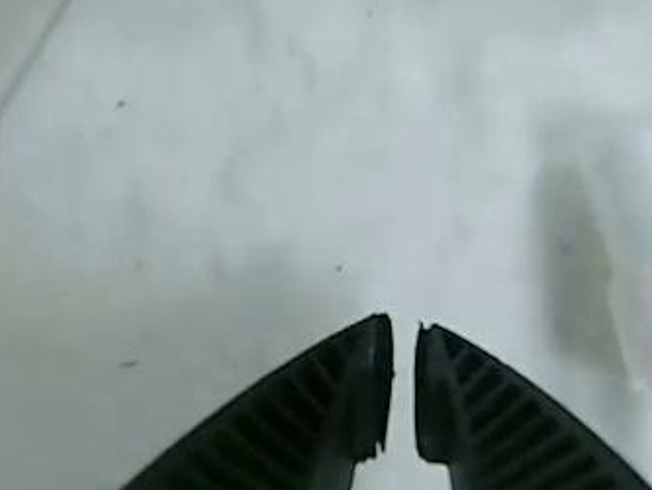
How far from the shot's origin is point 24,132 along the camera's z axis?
156 mm

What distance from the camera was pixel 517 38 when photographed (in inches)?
6.29

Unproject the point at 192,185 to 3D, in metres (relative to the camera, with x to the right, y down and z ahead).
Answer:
(-0.022, -0.010, 0.155)

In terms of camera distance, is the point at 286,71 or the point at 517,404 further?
the point at 286,71

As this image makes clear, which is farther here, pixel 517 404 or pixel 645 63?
pixel 645 63

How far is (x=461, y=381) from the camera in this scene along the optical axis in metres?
0.123

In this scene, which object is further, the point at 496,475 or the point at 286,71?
the point at 286,71

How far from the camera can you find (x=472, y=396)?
11.9 cm

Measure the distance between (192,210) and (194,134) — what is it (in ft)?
0.044

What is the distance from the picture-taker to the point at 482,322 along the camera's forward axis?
152 millimetres

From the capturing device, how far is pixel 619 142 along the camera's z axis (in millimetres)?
156

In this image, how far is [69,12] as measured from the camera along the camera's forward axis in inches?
6.28

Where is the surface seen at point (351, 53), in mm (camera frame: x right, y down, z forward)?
(5, -34, 159)

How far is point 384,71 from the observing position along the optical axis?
0.158 metres

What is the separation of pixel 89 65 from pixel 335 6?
44 millimetres

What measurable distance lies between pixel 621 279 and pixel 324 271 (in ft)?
0.174

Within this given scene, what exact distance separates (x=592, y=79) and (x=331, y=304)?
0.208ft

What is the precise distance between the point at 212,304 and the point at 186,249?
10 millimetres

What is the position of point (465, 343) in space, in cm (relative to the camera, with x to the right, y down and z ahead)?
(2.1, 1.5, 13.1)

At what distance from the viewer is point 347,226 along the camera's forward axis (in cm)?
15.4
